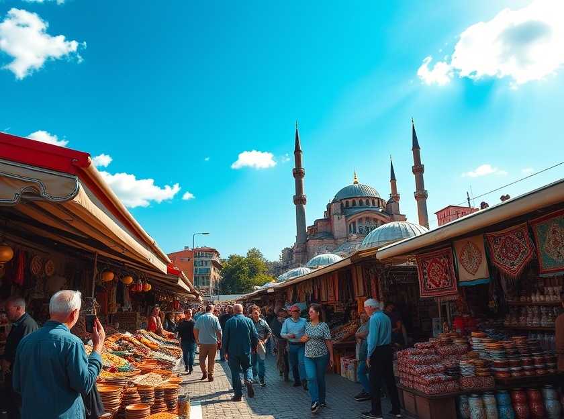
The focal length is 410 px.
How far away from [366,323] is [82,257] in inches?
185

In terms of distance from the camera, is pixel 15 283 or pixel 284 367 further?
pixel 284 367

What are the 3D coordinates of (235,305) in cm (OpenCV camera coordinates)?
(-75, 154, 660)

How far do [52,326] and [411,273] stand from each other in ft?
25.6

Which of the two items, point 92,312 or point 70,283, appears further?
point 70,283

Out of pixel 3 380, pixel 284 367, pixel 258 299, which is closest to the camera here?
pixel 3 380

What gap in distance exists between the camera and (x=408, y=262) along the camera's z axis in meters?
7.61

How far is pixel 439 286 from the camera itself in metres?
6.00

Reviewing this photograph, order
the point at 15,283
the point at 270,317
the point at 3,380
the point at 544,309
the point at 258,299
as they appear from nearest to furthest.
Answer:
the point at 3,380 < the point at 15,283 < the point at 544,309 < the point at 270,317 < the point at 258,299

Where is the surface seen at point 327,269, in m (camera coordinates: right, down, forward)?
(0.92, 1.21, 8.29)

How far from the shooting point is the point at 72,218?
3166mm

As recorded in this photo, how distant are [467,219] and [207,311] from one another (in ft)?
17.6

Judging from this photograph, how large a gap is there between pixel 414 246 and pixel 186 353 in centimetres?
627

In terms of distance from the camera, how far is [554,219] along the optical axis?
12.9 feet

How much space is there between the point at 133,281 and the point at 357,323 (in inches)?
195

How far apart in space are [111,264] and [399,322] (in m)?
5.21

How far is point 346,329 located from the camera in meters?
9.12

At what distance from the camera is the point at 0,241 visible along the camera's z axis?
4.11m

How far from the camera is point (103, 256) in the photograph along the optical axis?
6.77m

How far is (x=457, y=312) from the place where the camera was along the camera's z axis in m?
7.46

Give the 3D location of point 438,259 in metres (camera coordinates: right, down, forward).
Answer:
(2.28, 0.73, 6.05)

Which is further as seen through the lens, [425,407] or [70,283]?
[70,283]

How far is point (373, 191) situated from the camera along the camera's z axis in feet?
173
